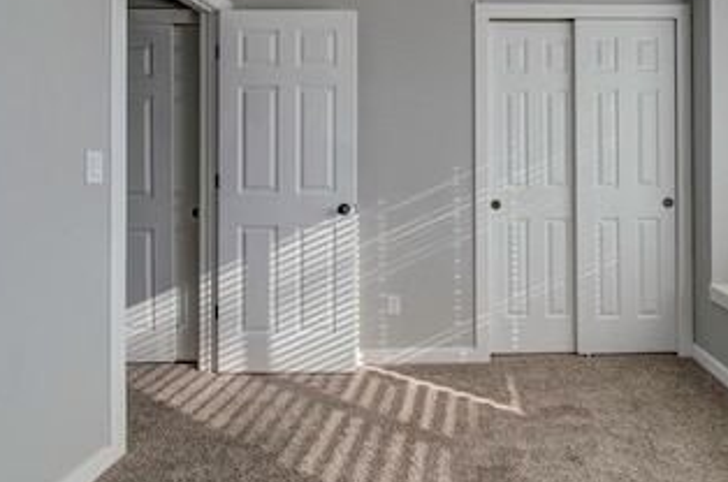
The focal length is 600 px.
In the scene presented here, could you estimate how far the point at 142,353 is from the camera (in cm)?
384

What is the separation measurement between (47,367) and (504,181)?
2.26 m

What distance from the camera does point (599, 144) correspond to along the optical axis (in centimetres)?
325

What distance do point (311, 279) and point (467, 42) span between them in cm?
158

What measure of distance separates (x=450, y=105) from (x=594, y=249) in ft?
3.89

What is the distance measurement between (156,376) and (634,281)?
2.67m

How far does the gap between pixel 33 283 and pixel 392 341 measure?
187 cm

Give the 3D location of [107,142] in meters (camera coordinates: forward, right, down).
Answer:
(2.44, -0.91, -0.39)

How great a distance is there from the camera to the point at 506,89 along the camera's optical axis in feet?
11.0

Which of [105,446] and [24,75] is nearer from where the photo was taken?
[24,75]

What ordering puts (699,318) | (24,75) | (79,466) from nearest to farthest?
(24,75) → (79,466) → (699,318)

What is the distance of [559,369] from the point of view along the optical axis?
3.23 m

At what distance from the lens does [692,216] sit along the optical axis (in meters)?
3.17

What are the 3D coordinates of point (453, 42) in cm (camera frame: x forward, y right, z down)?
(328, 51, -114)

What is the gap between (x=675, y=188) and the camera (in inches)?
125

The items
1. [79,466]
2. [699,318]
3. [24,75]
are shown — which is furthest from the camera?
[699,318]

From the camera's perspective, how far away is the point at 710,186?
290 cm

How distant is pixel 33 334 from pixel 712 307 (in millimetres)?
2958

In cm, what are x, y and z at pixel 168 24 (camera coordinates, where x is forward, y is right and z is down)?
(357, -108, -125)

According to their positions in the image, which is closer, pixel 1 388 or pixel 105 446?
pixel 1 388

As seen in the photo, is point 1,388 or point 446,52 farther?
point 446,52

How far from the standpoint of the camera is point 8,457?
213cm

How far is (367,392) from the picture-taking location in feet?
10.3
